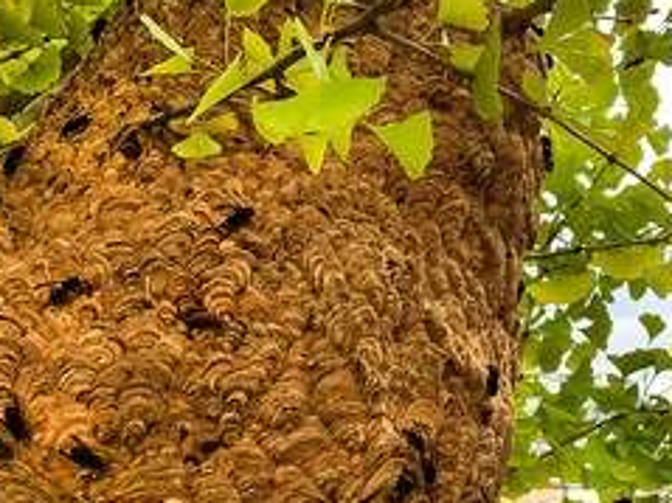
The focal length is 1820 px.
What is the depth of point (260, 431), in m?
1.127
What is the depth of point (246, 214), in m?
1.154
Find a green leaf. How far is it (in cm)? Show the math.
Pixel: (319, 110)
Opposite edges: (257, 125), (383, 91)
Apparent span = √((383 − 257)² + (125 − 91)²) = 131 px
Actual span ≈ 6.3 cm
Distance = focal length × actual span / apparent span = 1820 × 6.3 / 131 = 87.5 cm
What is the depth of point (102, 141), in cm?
119.7
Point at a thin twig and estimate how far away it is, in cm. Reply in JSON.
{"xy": [560, 127], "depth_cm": 119.8}
